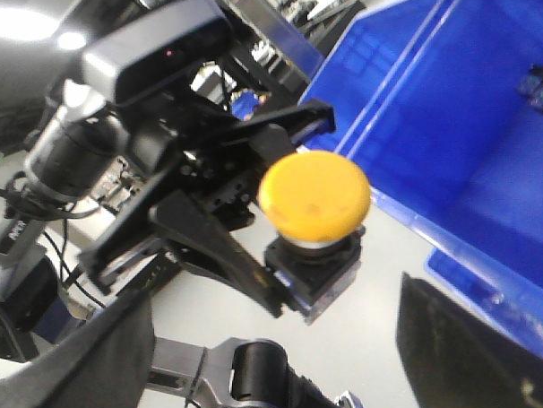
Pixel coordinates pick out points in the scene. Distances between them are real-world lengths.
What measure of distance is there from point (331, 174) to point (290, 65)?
894 mm

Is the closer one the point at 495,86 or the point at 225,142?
the point at 225,142

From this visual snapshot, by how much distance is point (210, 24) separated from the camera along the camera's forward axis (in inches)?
8.63

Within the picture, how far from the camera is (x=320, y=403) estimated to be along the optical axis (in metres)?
0.49

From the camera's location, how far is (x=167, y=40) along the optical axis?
210 mm

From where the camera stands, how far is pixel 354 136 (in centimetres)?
60.6

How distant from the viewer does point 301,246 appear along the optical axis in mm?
163

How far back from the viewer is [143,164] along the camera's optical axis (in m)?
0.24

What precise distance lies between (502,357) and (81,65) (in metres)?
0.21

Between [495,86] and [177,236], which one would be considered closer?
[177,236]

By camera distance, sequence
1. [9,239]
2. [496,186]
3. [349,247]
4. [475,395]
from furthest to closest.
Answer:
[496,186] > [9,239] > [349,247] > [475,395]

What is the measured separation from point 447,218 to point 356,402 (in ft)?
0.86

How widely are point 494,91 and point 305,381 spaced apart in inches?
16.81

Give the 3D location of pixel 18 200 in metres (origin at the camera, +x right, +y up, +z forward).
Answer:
(-0.211, 0.003, 0.369)

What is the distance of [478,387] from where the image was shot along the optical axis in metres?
0.08

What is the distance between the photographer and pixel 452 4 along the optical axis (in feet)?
1.76

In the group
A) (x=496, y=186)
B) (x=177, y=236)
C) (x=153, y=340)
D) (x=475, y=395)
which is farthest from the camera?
(x=496, y=186)

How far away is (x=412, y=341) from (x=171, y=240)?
5.63 inches

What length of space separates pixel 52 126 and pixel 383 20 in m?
0.67

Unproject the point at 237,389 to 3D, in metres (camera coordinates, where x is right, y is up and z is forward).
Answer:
(-0.035, -0.193, 0.466)

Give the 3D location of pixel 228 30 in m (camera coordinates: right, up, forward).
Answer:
(-0.023, 0.090, 0.230)

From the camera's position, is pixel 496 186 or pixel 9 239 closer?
pixel 9 239

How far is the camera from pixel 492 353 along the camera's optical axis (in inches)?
3.08
